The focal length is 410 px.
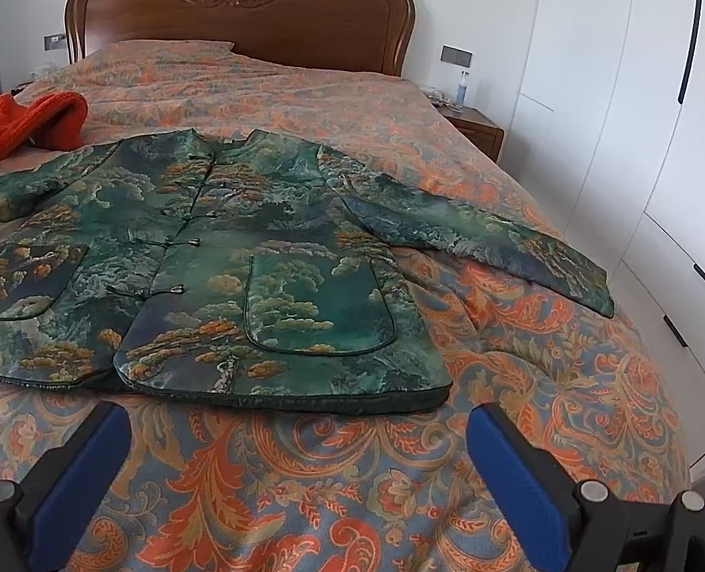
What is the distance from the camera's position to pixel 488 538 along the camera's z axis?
25.6 centimetres

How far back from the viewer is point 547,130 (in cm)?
196.3

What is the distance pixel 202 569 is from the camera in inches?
8.64

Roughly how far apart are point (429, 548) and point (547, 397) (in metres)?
0.214

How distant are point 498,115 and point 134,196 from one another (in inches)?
92.74

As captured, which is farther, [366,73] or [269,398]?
[366,73]

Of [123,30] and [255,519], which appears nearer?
[255,519]

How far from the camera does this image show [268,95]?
1.187 m

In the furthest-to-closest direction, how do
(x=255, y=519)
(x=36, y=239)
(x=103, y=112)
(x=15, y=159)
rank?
(x=103, y=112)
(x=15, y=159)
(x=36, y=239)
(x=255, y=519)

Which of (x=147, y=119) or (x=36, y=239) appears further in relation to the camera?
(x=147, y=119)

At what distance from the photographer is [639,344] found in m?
0.482

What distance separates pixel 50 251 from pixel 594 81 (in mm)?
2144

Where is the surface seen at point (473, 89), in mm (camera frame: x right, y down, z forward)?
(754, -1154, 2178)

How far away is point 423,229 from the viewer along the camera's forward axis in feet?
1.889

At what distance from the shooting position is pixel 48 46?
5.132ft

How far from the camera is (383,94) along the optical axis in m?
1.503

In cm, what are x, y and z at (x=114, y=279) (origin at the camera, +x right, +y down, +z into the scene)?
(-24.5, -0.7, 37.4)

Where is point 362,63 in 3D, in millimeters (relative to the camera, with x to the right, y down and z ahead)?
(83, -1135, 1888)

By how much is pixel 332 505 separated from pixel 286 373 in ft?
0.386

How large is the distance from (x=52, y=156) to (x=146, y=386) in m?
0.652

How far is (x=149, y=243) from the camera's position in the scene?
437 millimetres

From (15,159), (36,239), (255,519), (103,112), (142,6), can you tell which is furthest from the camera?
(142,6)

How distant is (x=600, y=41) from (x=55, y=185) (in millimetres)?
2171
